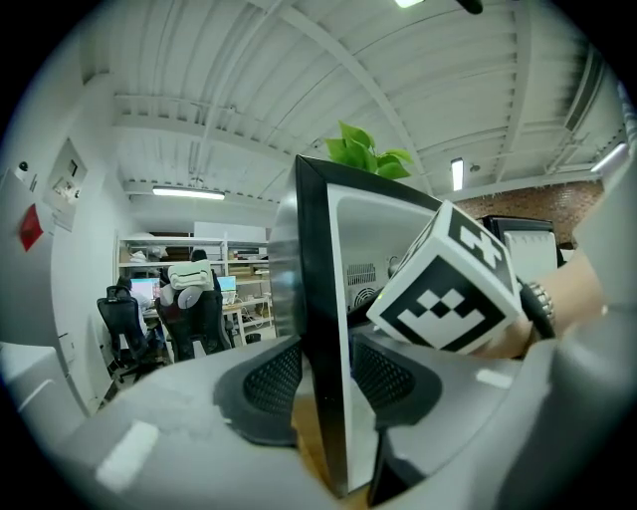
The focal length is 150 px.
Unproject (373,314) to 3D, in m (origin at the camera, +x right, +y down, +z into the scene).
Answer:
(0.032, 0.036, 0.091)

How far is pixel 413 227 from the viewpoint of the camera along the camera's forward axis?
0.593ft

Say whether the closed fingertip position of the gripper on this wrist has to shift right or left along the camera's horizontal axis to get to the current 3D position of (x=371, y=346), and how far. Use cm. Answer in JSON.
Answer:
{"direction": "right", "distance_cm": 1.9}

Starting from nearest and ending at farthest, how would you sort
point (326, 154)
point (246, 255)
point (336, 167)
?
point (336, 167) < point (326, 154) < point (246, 255)

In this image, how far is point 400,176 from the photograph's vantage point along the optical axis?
0.280 m

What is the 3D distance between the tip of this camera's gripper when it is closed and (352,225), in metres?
0.111

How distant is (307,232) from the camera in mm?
91

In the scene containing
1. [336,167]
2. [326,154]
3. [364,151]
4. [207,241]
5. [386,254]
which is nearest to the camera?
[336,167]

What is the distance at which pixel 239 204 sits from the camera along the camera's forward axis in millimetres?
3120

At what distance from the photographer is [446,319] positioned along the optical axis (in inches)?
2.53

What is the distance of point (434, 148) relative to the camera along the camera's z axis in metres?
1.797

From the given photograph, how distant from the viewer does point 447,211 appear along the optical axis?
0.075 m

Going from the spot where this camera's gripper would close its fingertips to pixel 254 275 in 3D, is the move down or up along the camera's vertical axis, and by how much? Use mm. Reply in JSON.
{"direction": "down", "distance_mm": 308}

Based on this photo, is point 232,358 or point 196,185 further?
point 196,185

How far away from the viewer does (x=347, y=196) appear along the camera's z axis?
0.361 feet

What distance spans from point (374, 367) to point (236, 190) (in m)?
3.705

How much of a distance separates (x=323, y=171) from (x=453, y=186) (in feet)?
12.206

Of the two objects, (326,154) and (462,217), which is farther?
(326,154)

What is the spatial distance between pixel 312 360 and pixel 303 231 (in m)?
0.090

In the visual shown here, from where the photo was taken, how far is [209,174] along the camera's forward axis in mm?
2126

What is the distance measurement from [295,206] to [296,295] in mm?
62

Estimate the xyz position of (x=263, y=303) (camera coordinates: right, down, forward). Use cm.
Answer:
(-135.0, 99.5, 314.6)

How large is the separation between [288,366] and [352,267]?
0.295 meters

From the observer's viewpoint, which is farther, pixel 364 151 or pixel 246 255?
pixel 246 255

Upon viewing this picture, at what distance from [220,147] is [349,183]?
2645 mm

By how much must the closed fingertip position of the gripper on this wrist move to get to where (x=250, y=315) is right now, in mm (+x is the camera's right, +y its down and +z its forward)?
(-1679, 1233, 2995)

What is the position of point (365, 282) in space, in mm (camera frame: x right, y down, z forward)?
(104, 59, 363)
